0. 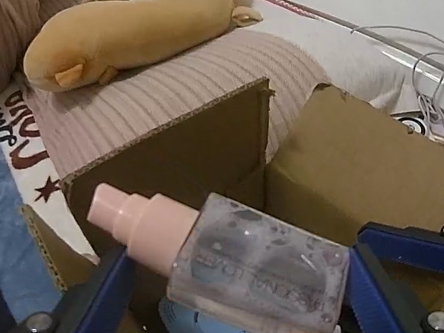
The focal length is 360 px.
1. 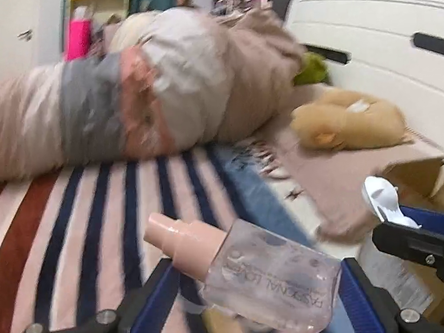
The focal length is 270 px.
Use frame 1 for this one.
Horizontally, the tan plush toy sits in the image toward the right.
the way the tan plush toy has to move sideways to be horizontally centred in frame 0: right.
